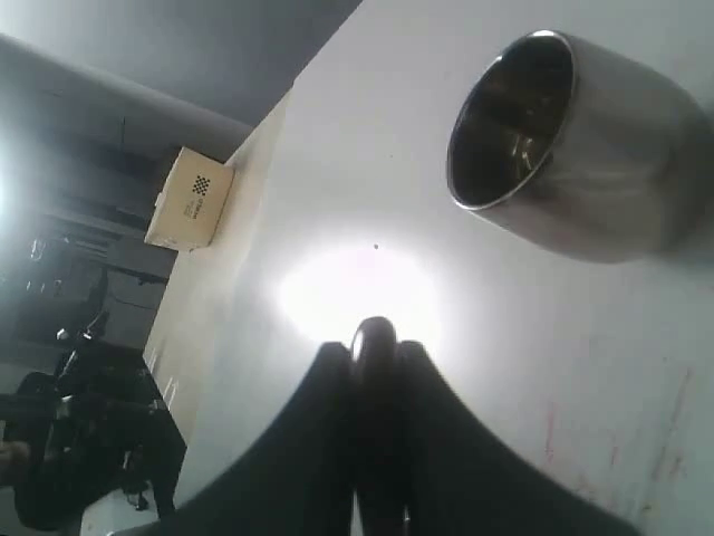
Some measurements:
Question: Could you estimate how far the small box at (192,202) is from the camera? (Unit: centimeters)
Answer: 148.4

Question: What's the camera depth reading for the spot at pixel (566,437)? (Unit: centimeters)
Answer: 22.8

Question: what's the real distance the small box at (192,202) to the cup at (580,146)
(Unit: centimeters)
Answer: 140.5

Question: Could you tell me how far apart the spot at pixel (541,46) and the spot at pixel (212,384) really are? (Unit: centimeters)
Answer: 76.4

Question: As seen in the photo, which lies farther from the camera: the spot at pixel (222,22) or the cup at (580,146)?
Answer: spot at pixel (222,22)

Question: Along the viewing direction, how far away is the spot at pixel (705,316)? (Unit: centimeters)
Answer: 19.3

